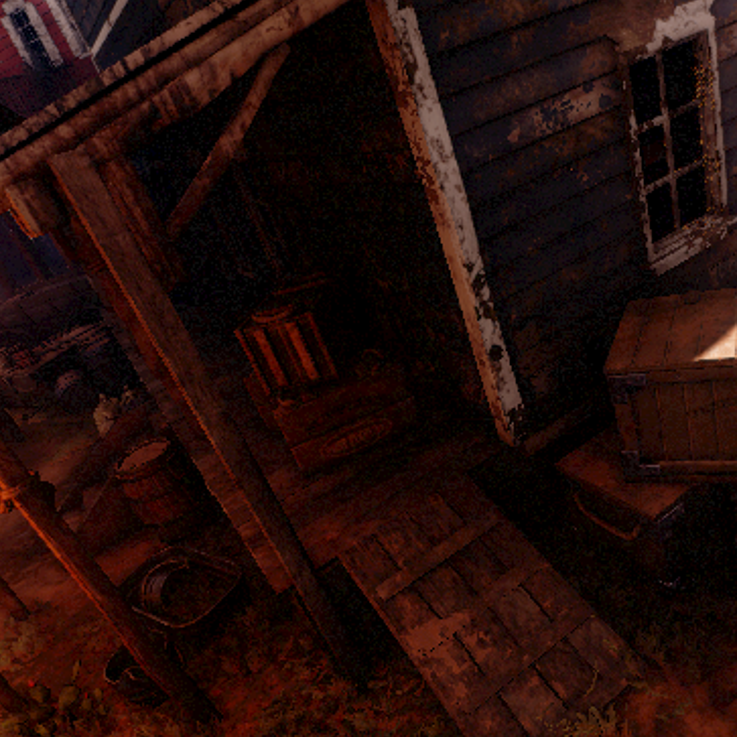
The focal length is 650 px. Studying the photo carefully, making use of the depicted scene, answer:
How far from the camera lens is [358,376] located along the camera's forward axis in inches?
212

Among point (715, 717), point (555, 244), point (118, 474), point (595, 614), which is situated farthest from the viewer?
point (118, 474)

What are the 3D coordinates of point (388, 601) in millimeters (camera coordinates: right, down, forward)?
(143, 1500, 4035)

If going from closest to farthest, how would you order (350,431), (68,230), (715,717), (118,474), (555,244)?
(715,717) → (555,244) → (350,431) → (118,474) → (68,230)

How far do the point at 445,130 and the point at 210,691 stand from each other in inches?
173

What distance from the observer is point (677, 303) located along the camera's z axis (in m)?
4.22

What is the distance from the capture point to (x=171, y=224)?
3.35 meters

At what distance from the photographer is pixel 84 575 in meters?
4.14

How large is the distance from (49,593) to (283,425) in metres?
3.94

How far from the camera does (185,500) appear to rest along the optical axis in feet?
23.0

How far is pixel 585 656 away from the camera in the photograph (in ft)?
11.7

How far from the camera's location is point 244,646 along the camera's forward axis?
212 inches

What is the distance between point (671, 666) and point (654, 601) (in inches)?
24.9

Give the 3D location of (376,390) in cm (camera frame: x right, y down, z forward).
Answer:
(10, 20, 526)

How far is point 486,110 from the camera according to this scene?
13.3 ft

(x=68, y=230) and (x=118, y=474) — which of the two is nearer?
(x=118, y=474)

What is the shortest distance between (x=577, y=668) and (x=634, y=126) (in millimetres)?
3632

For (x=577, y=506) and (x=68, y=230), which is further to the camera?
(x=68, y=230)

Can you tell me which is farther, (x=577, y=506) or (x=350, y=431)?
(x=350, y=431)

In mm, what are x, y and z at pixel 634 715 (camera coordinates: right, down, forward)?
(1462, 1917, 3228)

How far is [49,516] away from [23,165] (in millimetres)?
1952

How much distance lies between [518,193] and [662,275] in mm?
1588

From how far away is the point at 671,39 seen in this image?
4.46 meters
